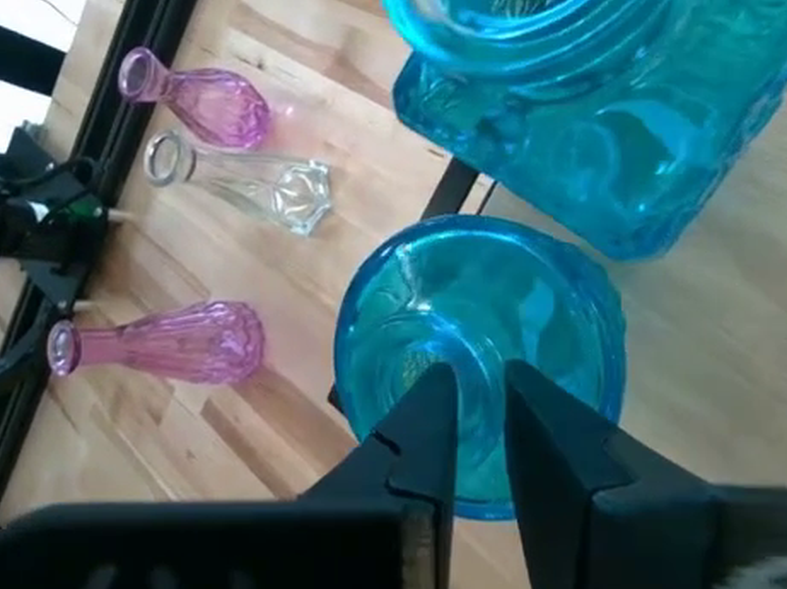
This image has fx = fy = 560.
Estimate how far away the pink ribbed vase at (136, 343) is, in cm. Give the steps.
Real span ≈ 15.0 cm
Opposite edges: (48, 343), (263, 343)
Span in the image = 263 − 48 = 215 px
Depth = focal length × real span / span in the image = 560 × 15.0 / 215 = 39.1 cm
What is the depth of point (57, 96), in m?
0.63
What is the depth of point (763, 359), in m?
0.16
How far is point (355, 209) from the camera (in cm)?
42.1
